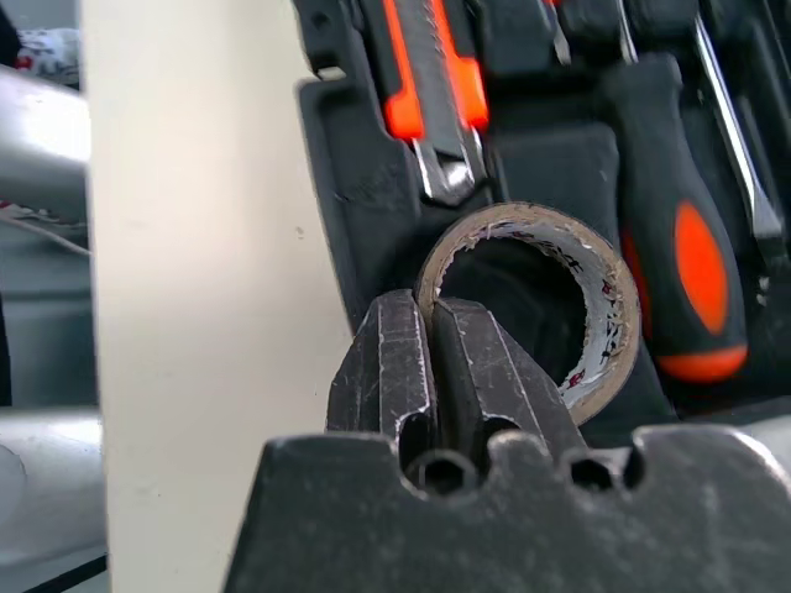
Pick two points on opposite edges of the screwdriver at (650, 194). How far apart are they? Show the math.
Actual span ≈ 2.3 cm
Edge pixels: (620, 202), (702, 181)
Apparent span = √((702 − 620)² + (202 − 181)²) = 85 px
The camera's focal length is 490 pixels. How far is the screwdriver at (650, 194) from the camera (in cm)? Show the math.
Depth = focal length × actual span ÷ apparent span = 490 × 2.3 ÷ 85 = 13.3 cm
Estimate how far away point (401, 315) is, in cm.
8.1
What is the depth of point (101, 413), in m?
0.135
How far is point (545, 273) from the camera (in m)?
0.119
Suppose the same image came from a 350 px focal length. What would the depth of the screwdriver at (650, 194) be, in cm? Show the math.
Depth = focal length × actual span ÷ apparent span = 350 × 2.3 ÷ 85 = 9.5 cm
